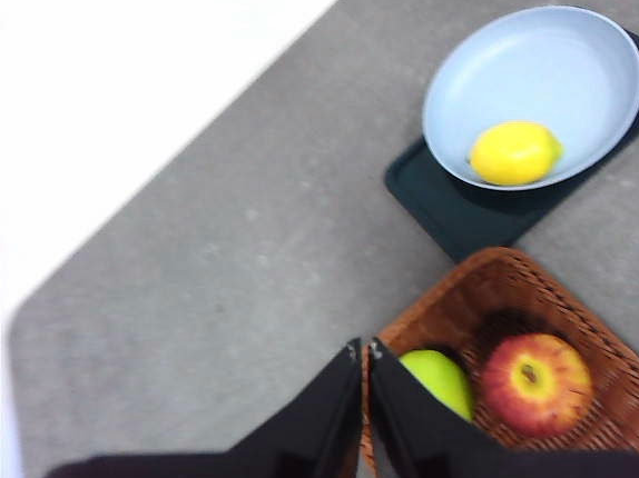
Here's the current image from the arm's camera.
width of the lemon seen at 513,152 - 7.9 cm
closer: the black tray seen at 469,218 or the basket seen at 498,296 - the basket
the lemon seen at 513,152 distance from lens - 44.6 cm
